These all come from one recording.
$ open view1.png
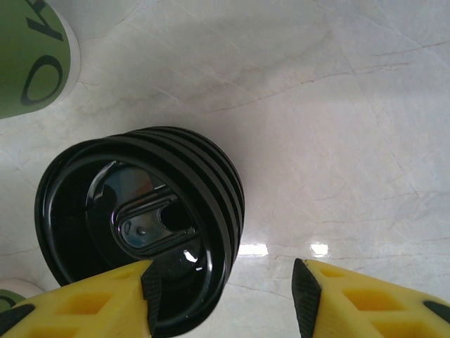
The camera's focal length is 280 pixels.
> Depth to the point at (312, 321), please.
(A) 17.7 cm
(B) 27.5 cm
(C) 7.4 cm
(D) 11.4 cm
(C) 7.4 cm
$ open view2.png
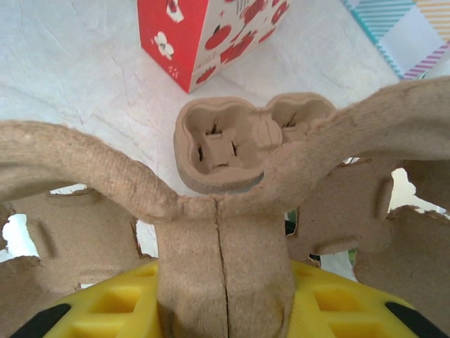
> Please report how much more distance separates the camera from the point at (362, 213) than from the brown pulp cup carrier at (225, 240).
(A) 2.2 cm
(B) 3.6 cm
(B) 3.6 cm
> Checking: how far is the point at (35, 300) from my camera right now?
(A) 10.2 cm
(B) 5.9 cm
(A) 10.2 cm
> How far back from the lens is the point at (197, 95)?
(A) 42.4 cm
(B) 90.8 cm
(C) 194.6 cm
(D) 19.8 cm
(A) 42.4 cm
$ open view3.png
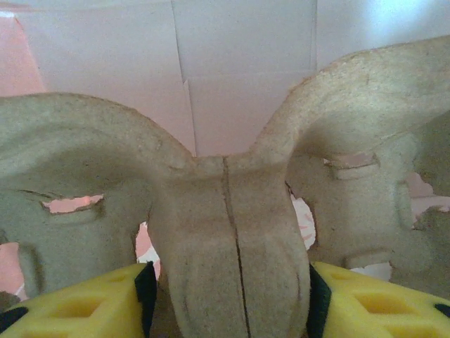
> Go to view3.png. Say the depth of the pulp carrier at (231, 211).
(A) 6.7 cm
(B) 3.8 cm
(A) 6.7 cm
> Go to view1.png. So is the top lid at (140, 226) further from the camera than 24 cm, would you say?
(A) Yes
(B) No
(B) No
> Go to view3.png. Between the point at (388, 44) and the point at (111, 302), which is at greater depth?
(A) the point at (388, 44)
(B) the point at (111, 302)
(A) the point at (388, 44)
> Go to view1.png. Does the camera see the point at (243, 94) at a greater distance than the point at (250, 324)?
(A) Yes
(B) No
(B) No
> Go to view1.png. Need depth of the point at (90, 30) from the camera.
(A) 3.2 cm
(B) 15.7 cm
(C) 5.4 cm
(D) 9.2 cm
(B) 15.7 cm
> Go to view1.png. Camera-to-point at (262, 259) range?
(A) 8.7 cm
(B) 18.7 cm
(B) 18.7 cm
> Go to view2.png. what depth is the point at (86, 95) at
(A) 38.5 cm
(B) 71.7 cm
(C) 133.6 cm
(A) 38.5 cm
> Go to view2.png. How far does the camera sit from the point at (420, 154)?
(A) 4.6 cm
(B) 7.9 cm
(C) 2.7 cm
(B) 7.9 cm
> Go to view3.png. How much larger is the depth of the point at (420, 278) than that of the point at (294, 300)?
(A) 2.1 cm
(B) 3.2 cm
(B) 3.2 cm
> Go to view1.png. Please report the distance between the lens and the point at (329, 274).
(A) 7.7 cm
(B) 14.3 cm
(A) 7.7 cm
